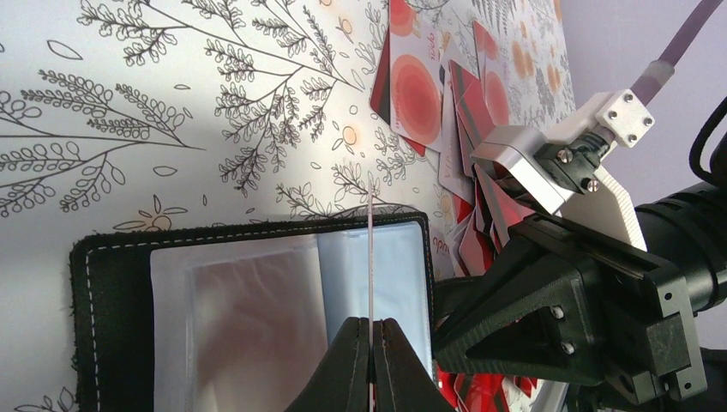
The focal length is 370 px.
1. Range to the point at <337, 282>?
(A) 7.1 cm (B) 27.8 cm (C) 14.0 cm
C
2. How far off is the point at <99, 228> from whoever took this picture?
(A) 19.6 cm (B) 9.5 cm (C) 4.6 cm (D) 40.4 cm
B
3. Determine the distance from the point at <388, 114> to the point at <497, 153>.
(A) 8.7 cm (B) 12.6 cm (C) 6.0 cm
C
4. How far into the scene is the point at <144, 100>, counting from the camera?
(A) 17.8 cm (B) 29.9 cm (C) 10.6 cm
C
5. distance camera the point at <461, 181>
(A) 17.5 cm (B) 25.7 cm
B
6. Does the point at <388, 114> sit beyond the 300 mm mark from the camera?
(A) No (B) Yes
A
